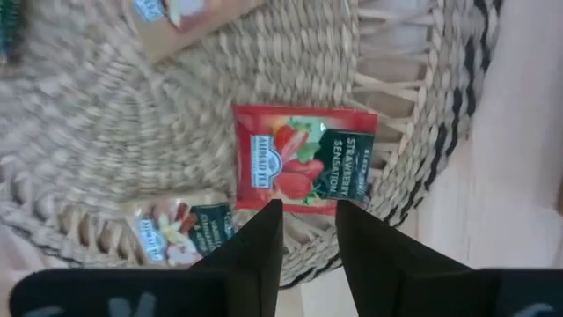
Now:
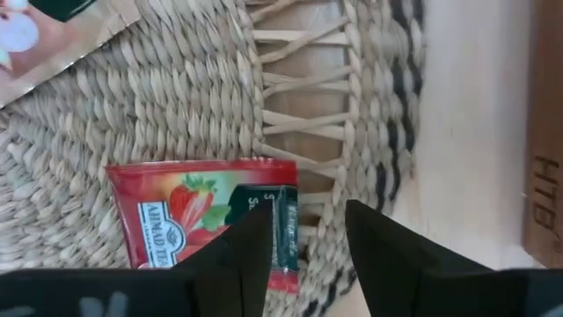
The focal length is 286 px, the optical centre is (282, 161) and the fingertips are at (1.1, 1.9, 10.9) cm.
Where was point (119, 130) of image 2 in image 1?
[243, 80]
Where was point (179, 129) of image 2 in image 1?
[289, 81]
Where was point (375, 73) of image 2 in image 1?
[451, 50]
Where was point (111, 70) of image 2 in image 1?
[245, 33]
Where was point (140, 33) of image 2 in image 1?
[272, 7]
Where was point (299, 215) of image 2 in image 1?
[371, 158]
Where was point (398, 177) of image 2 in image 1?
[455, 137]
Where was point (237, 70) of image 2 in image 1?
[341, 40]
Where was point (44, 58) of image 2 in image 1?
[203, 21]
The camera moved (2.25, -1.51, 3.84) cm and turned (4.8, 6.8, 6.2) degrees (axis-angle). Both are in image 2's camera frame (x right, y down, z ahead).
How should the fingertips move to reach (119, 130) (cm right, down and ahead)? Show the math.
In image 1: (243, 80)
Lens distortion: small
Without the rotation = (243, 80) rotated by (-4.8, -6.8, -6.2) degrees = (201, 110)
Parallax in x = 201 - 119 = 82 px
Pixels from centre = 201 - 282 = -81 px
Depth = (focal length × move right - pixels from centre × move ahead) / parallax = (286 × 2.25 - (-81) × 3.84) / 82 = (643.5 - (-311.04)) / 82 = 954.54 / 82 = 11.6 cm
Right of the camera = (x - centre x) × depth / focal length = (119 - 282) × 11.6 / 286 = -6.6 cm
Down from the camera = (y - centre y) × depth / focal length = (130 - 161) × 11.6 / 286 = -1.3 cm
Offset = (right, down, depth) - fingertips = (-6.6, -1.3, 11.6) - (1.1, 1.9, 10.9) = (-7.7, -3.2, 0.7) cm
Would the fingertips close on that exact spot? no
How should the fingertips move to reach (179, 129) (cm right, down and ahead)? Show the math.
In image 1: (289, 81)
Lens distortion: small
Without the rotation = (289, 81) rotated by (-4.8, -6.8, -6.2) degrees = (248, 107)
Parallax in x = 248 - 179 = 69 px
Pixels from centre = 248 - 282 = -34 px
Depth = (focal length × move right - pixels from centre × move ahead) / parallax = (286 × 2.25 - (-34) × 3.84) / 69 = (643.5 - (-130.56)) / 69 = 774.06 / 69 = 11.2 cm
Right of the camera = (x - centre x) × depth / focal length = (179 - 282) × 11.2 / 286 = -4.0 cm
Down from the camera = (y - centre y) × depth / focal length = (129 - 161) × 11.2 / 286 = -1.3 cm
Offset = (right, down, depth) - fingertips = (-4.0, -1.3, 11.2) - (1.1, 1.9, 10.9) = (-5.1, -3.2, 0.3) cm
Would the fingertips close on that exact spot? no
